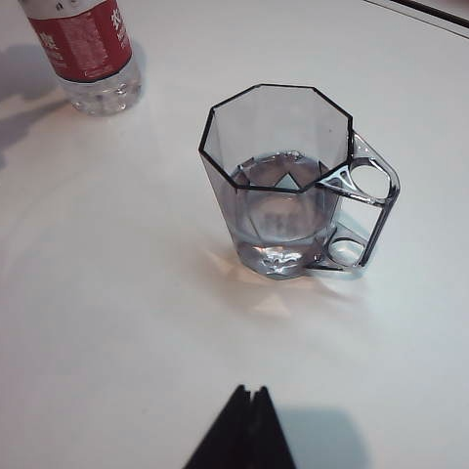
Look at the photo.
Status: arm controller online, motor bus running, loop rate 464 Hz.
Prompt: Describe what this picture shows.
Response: A clear, angular mug with some liquid in it stands on a white surface, with part of a red-labelled plastic bottle at the upper left and the dark tip of a gripper at the bottom.

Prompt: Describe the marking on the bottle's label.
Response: The label is red with white writing on it.

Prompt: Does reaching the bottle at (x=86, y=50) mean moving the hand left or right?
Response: Left

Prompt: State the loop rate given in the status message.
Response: 464 Hz

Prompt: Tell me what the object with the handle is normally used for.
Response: Holding drinks

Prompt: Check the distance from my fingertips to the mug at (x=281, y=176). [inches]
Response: 7.5 inches

